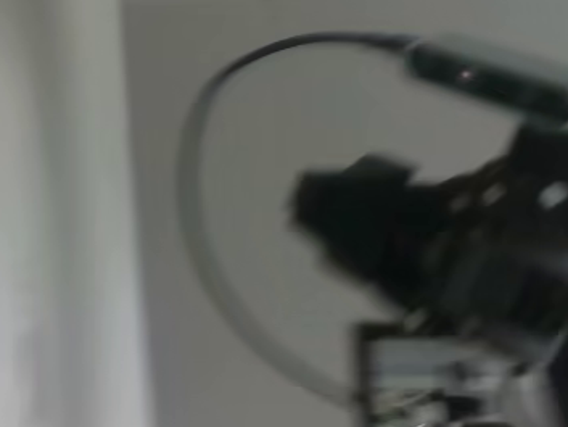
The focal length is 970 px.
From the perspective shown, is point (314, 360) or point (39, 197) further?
point (314, 360)

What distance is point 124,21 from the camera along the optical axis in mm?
1243

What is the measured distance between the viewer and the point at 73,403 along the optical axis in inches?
27.04

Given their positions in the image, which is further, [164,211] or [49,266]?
[164,211]

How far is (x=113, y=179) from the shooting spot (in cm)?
80.0

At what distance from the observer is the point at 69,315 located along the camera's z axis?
685mm

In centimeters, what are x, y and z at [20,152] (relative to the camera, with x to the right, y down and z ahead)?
(-16.5, -3.8, 60.2)

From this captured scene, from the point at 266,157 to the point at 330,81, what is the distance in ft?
0.407

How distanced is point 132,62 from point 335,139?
28.0 cm

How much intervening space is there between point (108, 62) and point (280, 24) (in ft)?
1.539

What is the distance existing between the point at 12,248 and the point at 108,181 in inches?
8.31

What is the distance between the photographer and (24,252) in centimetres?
60.6

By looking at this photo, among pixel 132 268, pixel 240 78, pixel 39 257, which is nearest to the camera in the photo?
pixel 39 257

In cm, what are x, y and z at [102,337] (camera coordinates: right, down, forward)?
(-14.2, 9.7, 75.7)

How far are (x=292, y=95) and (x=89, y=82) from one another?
505 millimetres

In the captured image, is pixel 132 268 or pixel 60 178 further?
pixel 132 268

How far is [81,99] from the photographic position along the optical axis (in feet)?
2.379

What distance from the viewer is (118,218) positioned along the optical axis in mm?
812

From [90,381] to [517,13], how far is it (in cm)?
74.4

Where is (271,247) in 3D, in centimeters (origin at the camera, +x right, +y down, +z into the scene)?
(-1.7, 4.4, 126.3)

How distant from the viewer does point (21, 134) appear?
23.86 inches

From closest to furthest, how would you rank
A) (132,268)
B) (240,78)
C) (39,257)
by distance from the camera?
1. (39,257)
2. (132,268)
3. (240,78)

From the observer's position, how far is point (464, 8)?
1.218m
